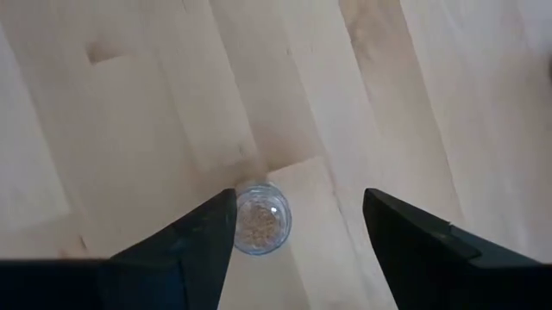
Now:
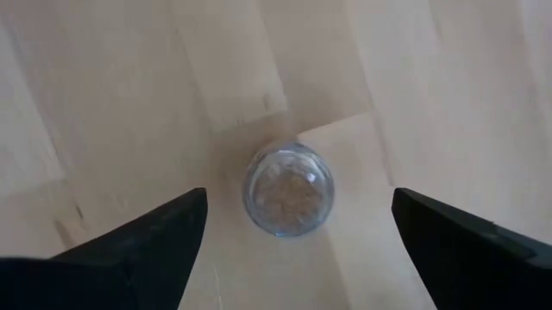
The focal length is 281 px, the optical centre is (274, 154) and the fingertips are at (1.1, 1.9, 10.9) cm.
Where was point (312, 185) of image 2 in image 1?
[274, 216]
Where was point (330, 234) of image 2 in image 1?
[293, 251]
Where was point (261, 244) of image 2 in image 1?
[239, 262]
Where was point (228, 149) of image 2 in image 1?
[211, 185]
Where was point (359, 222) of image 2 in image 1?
[315, 240]
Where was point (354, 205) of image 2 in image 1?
[311, 227]
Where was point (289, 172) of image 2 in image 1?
[257, 207]
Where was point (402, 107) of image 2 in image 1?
[346, 151]
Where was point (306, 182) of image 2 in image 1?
[270, 213]
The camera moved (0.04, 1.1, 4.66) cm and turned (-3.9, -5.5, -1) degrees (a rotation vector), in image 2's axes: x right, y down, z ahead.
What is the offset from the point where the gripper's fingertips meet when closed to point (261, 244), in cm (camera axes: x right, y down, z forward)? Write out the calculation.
In image 1: (239, 262)
Lens distortion: small
Without the rotation = (239, 262) rotated by (3.9, 5.5, 1) degrees = (265, 239)
Disparity in y = 239 - 244 = -5 px, too small to triangulate
Depth by eye ≈ 17.3 cm
Right of the camera = (x - centre x) × depth / focal length = (261 - 274) × 17.3 / 281 = -0.8 cm
Down from the camera = (y - centre y) × depth / focal length = (244 - 154) × 17.3 / 281 = 5.5 cm
From the fingertips = (right, down, depth) - fingertips = (-0.8, 5.5, 17.3) - (1.1, 1.9, 10.9) = (-1.9, 3.6, 6.4) cm
Would the fingertips close on that exact spot? no
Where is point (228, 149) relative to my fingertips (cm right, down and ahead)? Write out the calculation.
In image 1: (211, 185)
Lens distortion: small
Without the rotation = (211, 185) rotated by (3.9, 5.5, 1) degrees = (239, 165)
Disparity in y = 165 - 149 = 16 px
Pixels from centre = 165 - 154 = 11 px
Depth = (focal length × move down - pixels from centre × move ahead) / disparity = (281 × 1.1 - 11 × 4.66) / 16 = (309.1 - 51.26) / 16 = 257.84 / 16 = 16.1 cm
Right of the camera = (x - centre x) × depth / focal length = (228 - 274) × 16.1 / 281 = -2.6 cm
Down from the camera = (y - centre y) × depth / focal length = (149 - 154) × 16.1 / 281 = -0.3 cm
From the fingertips = (right, down, depth) - fingertips = (-2.6, -0.3, 16.1) - (1.1, 1.9, 10.9) = (-3.7, -2.2, 5.2) cm
Would the fingertips close on that exact spot? no
